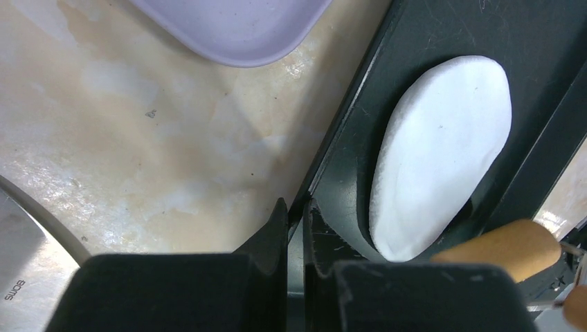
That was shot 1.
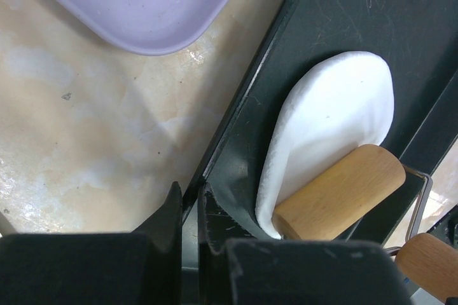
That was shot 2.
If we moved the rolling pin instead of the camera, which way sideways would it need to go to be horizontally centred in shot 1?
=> left
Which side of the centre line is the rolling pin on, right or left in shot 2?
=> right
